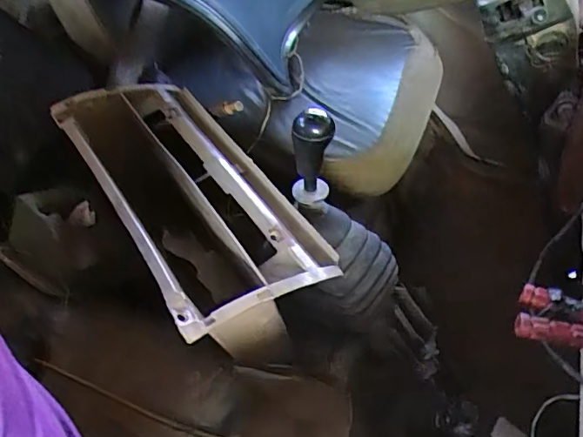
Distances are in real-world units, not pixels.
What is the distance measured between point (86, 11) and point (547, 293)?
2.210 feet

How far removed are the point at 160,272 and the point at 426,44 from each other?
675mm

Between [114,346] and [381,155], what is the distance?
1.344 ft

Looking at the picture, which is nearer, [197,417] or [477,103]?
[197,417]

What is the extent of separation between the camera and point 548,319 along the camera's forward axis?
49.7cm

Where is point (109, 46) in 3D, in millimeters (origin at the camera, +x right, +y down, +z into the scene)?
(-261, -246, 736)

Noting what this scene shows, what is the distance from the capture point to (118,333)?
57.7cm

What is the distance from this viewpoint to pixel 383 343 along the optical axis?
0.685 m

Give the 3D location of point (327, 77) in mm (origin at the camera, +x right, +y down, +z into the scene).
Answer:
(59, -228, 835)

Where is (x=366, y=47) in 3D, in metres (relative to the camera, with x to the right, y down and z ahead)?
(0.133, -0.303, 0.910)

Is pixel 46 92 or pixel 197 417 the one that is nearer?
pixel 197 417

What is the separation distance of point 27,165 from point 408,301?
0.549 m

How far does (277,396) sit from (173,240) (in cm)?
25.9

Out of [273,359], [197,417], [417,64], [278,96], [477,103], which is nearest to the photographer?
[197,417]

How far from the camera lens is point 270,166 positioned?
0.716 m

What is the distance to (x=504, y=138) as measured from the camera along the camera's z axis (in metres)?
1.296

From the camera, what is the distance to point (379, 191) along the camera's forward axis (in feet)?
2.534

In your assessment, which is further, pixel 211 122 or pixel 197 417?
pixel 211 122

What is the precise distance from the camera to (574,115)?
712 millimetres

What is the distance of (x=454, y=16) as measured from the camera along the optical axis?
2.816 feet

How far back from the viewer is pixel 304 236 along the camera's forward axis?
58.2 cm

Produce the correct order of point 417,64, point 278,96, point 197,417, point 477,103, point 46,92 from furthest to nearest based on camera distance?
point 477,103, point 417,64, point 278,96, point 46,92, point 197,417

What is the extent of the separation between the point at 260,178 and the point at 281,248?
0.367 feet
